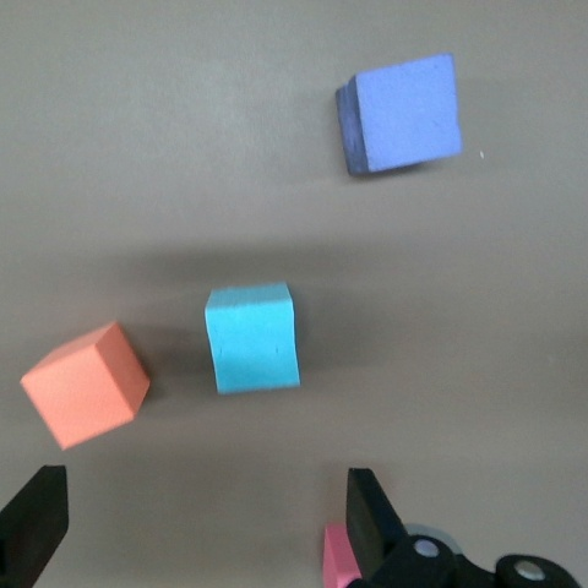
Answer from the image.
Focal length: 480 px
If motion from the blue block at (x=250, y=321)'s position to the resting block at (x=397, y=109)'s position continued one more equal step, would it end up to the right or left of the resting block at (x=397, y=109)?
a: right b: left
a
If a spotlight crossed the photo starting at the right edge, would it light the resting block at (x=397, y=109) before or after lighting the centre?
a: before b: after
a
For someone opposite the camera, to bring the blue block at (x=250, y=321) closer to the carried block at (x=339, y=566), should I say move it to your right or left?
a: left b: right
a
